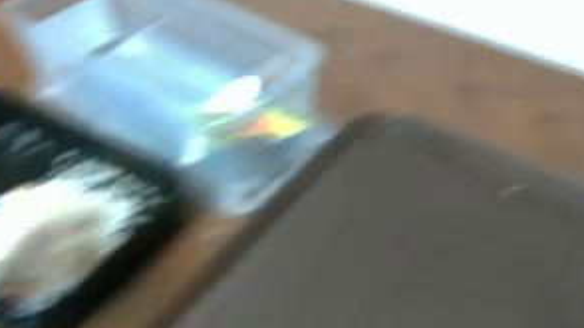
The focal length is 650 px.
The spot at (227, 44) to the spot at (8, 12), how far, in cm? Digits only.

20.9

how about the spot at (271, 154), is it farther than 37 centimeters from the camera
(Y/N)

Y.

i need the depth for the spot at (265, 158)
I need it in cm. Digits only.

59.5

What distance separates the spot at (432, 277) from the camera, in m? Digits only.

0.507

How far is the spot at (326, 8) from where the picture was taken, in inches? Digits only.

32.4

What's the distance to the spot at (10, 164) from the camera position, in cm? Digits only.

66.7

